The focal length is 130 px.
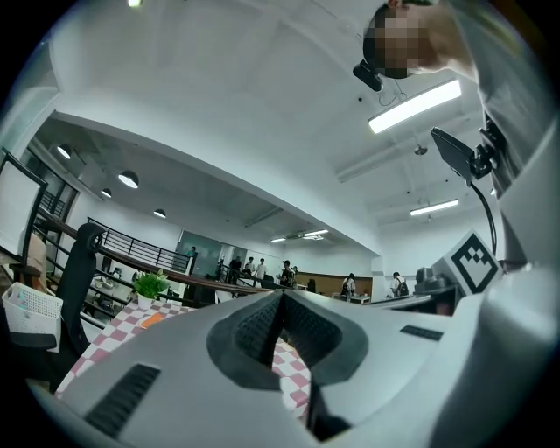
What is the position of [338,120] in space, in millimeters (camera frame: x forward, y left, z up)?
(1848, -1011, 1839)

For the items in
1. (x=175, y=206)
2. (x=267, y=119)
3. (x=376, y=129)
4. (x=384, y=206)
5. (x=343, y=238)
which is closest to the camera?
(x=376, y=129)

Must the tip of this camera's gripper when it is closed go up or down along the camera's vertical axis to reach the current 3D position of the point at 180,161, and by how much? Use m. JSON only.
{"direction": "up", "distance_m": 0.786}

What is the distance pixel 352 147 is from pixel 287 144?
135.2 cm

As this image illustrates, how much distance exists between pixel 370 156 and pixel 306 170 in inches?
55.29

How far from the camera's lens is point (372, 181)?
8.913 feet

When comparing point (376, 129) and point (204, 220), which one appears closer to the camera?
point (376, 129)

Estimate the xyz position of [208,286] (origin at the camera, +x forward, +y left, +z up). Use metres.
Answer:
(1.100, 0.684, -0.590)

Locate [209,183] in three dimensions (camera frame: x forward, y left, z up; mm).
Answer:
(4001, 2376, 1394)

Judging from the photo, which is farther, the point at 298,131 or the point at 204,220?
the point at 204,220

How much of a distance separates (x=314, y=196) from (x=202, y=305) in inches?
84.44

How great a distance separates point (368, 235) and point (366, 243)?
0.372 metres

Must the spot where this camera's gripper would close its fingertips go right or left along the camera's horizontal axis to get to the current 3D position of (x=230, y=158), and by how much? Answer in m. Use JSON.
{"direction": "left", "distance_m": 0.600}

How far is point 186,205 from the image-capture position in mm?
5326

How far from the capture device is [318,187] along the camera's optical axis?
2.300 metres

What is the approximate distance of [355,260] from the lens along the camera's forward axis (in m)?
4.482

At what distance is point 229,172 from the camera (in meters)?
1.373

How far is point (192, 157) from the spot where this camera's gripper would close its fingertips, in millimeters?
1630

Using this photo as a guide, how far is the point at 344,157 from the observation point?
98.48 inches

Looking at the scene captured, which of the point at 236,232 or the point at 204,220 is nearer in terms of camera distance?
the point at 204,220

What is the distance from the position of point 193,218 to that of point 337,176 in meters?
5.967

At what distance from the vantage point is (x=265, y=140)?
1802 millimetres

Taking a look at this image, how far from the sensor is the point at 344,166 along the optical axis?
9.004 feet

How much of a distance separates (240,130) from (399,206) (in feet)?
14.499

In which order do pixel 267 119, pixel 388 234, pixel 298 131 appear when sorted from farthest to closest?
pixel 388 234 → pixel 298 131 → pixel 267 119

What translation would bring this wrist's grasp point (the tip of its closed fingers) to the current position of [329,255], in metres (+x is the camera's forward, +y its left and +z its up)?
(5.301, -2.099, -1.292)

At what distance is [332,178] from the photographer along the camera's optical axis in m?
2.684
